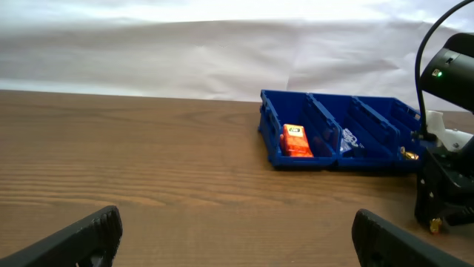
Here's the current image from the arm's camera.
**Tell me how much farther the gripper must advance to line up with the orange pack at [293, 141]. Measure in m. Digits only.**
0.284

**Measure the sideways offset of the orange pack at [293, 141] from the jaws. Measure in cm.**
8.3 to the right

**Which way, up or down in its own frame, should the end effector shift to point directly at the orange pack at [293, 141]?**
down

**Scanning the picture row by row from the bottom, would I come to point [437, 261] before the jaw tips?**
yes

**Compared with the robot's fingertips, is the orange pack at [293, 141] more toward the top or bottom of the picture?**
top

